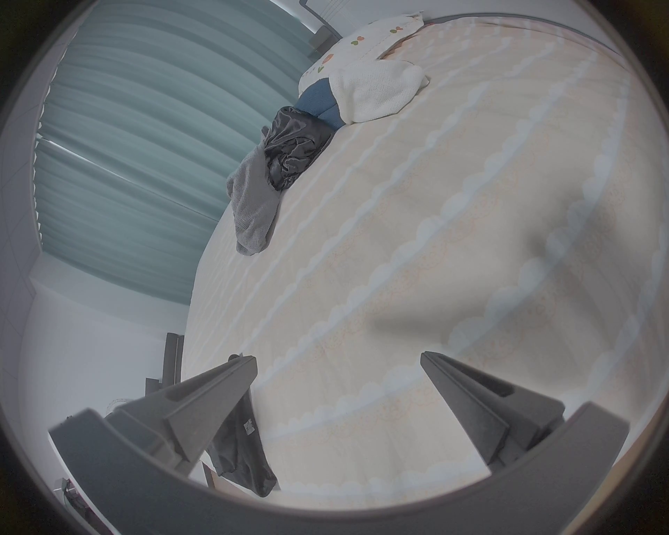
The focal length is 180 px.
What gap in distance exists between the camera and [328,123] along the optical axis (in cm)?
29.3

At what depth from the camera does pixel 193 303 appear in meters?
0.934

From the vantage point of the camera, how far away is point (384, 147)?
197mm

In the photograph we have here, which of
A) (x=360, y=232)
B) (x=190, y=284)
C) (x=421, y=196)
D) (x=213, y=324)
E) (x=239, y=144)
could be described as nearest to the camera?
(x=421, y=196)

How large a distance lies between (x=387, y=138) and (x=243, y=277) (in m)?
0.380

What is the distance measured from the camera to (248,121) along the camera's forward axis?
101.4 cm

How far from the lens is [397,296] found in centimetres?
13.6

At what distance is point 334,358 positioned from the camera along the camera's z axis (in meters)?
0.157

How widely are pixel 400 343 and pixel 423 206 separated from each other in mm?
113

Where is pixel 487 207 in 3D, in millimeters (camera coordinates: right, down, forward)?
(111, -43, 103)

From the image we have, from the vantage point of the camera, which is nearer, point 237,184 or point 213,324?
point 237,184

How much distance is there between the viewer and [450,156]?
13.3cm

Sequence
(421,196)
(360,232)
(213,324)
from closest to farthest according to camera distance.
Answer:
(421,196) → (360,232) → (213,324)

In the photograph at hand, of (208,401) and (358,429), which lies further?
(358,429)

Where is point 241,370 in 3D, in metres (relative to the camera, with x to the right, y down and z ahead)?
(-0.045, 0.049, 0.074)

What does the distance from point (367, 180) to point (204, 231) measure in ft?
6.238

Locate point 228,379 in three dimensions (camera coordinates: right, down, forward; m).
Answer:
(-0.046, 0.048, 0.064)

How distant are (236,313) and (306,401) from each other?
27.2 centimetres

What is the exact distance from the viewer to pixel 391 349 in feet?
0.411

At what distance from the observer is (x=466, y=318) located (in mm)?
97

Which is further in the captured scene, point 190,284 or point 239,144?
point 190,284

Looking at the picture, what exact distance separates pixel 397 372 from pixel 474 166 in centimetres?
17.5

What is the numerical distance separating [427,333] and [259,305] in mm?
259
